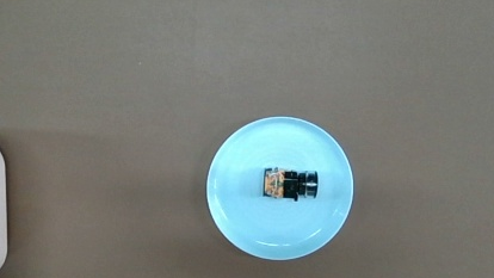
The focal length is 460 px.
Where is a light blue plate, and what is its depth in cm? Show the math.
Pixel: (275, 229)
Edge pixels: (215, 155), (344, 220)
Size in the image = sqrt((344 - 215)^2 + (220 - 155)^2) = 144 px
Actual size ≈ 18.4 cm
Depth = focal length * actual size / size in the image = 460 * 18.4 / 144 = 58.8 cm
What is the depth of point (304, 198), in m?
0.598
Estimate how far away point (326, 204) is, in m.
0.597
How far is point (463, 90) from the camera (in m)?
0.579
